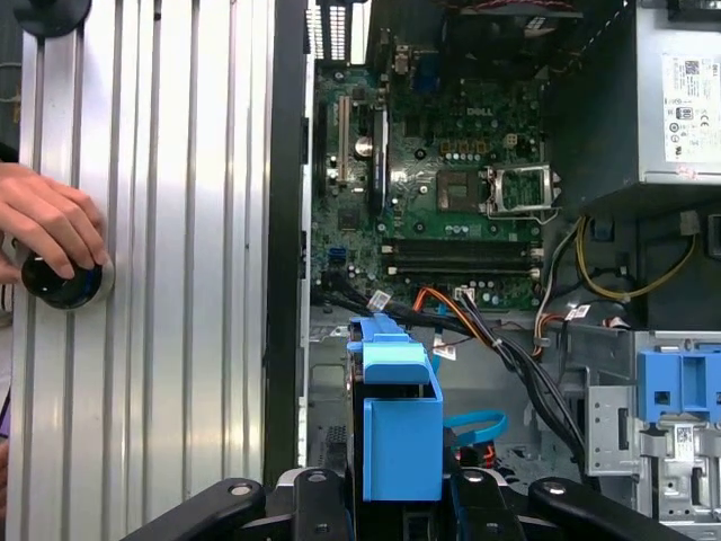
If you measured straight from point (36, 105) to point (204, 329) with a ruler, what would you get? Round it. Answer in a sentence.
The distance of point (36, 105) from point (204, 329) is about 12 inches.

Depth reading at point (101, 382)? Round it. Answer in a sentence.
The distance from the camera to point (101, 382) comes out to 18 inches.

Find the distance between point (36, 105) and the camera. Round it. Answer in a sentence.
From the lens, point (36, 105) is about 18 inches away.

